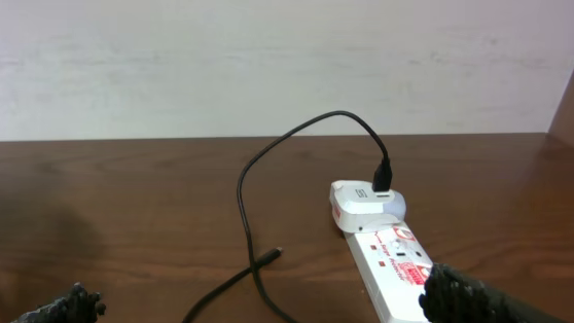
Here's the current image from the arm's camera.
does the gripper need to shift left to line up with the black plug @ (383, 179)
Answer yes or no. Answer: No
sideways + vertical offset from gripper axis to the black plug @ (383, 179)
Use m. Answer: 0.138 metres right, 0.065 metres down
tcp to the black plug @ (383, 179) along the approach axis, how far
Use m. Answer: Around 0.239 metres
